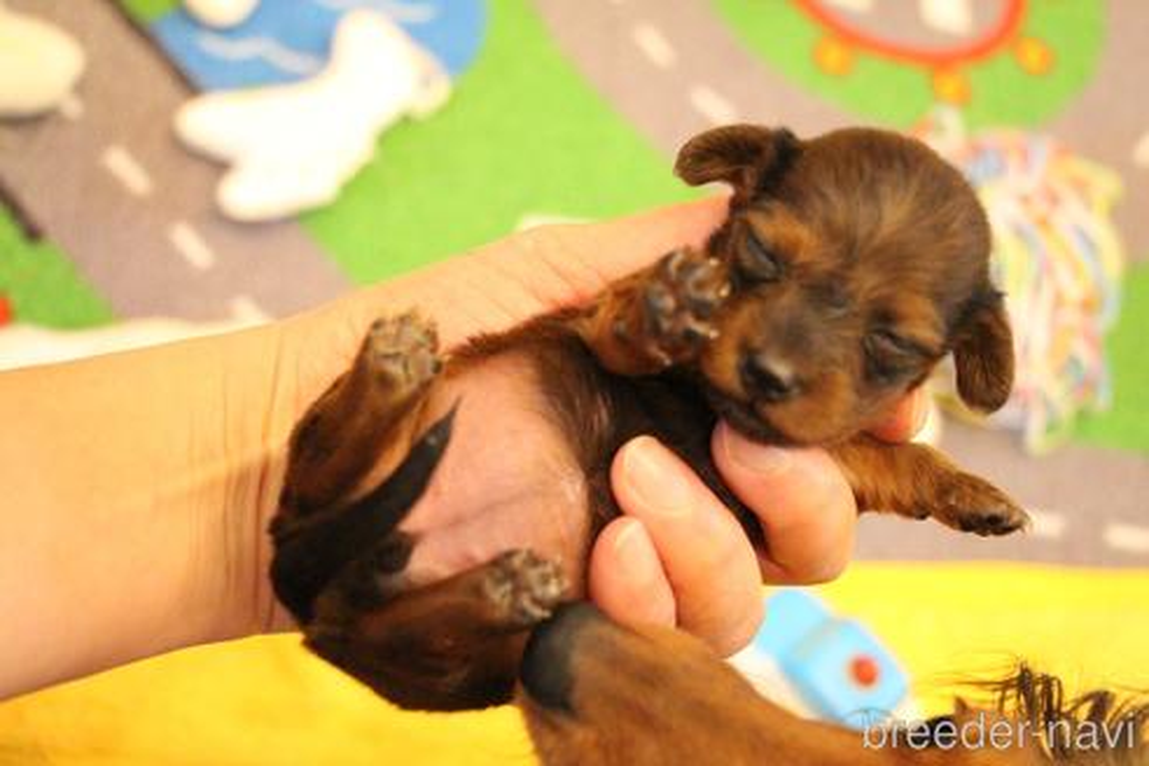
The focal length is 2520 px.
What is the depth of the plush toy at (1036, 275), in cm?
54.1
